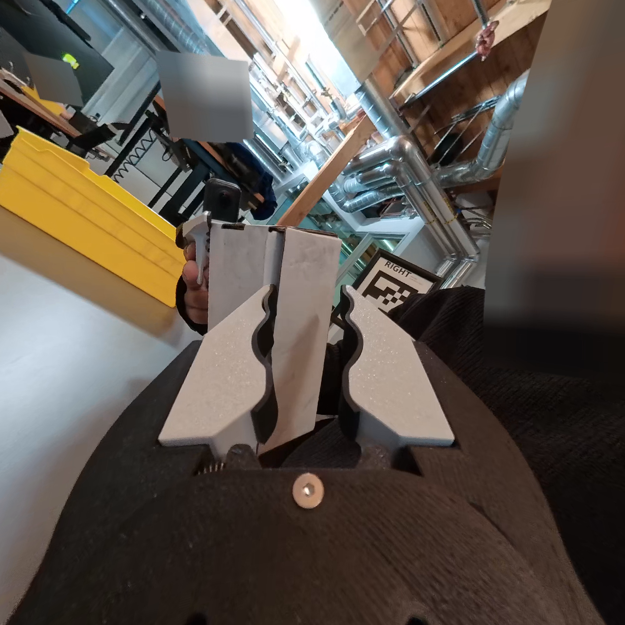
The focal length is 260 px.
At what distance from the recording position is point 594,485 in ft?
0.643

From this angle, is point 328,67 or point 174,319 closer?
point 174,319

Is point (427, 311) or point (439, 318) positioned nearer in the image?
point (439, 318)

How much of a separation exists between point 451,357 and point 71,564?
0.357 meters

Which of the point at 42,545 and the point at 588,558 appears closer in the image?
the point at 42,545

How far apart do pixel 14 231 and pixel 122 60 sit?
23.294 ft

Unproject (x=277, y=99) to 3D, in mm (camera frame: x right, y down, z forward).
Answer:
(-546, -3354, 4128)

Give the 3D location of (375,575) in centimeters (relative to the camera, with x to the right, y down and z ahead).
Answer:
(1.0, 4.1, 4.1)

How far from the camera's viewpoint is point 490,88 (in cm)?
239.1

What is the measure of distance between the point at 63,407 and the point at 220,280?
13.7 cm

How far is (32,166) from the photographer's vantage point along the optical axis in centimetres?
34.7

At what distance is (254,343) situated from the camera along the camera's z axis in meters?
0.092

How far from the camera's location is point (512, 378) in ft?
0.906

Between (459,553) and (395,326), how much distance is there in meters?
0.068

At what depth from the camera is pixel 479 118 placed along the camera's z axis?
2664 millimetres

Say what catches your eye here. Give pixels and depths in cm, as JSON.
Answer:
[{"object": "box", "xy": [304, 270], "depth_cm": 15.3}, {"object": "table", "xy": [50, 338], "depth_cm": 22.4}, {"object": "yellow bin", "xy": [77, 199], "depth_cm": 37.3}]

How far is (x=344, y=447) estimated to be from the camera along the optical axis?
12.09 inches

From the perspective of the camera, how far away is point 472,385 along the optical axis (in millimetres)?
294
